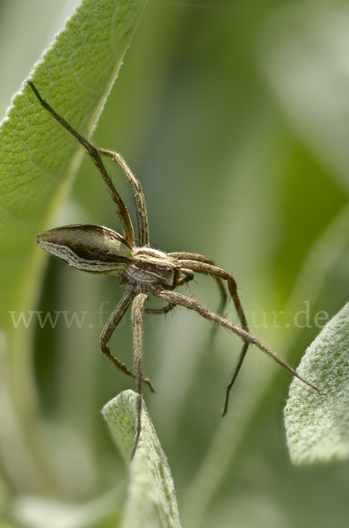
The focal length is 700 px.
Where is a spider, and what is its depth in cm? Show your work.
Location: (141, 271)
Opposite edges: (27, 81), (233, 382)
Apparent size = sqrt((233 - 27)**2 + (382 - 81)**2) = 365 px
Physical size ~ 4.3 cm
Distance = focal length * physical size / apparent size = 700 * 4.3 / 365 = 8.2 cm
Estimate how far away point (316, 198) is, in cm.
6.9
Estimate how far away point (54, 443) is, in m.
0.071
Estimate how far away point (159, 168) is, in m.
0.080
